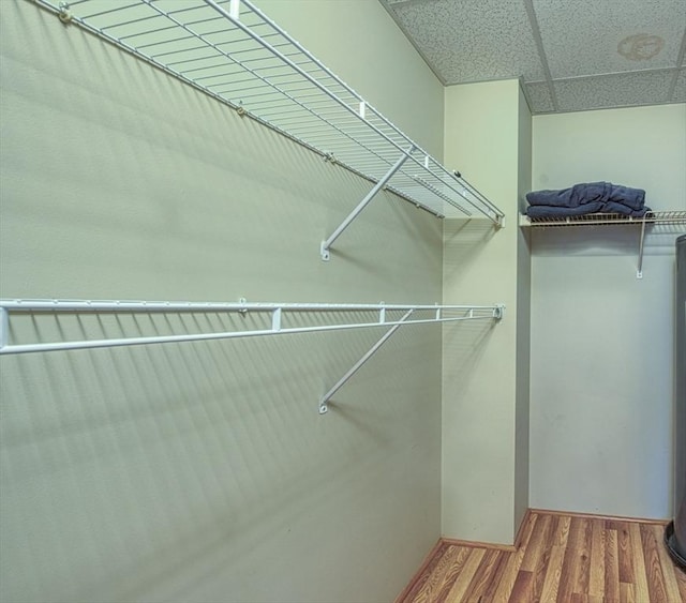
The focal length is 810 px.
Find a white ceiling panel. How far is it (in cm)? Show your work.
Pixel: (613, 90)
Endpoints: (556, 95), (670, 86)
Apparent span = √((670 - 556)² + (95 - 86)²) = 114 px
Real span ≈ 53.6 cm
Depth = focal length · real span / apparent span = 810 · 53.6 / 114 = 380.8 cm
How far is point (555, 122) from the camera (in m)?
4.138
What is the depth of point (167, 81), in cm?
219.7
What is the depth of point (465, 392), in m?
3.840
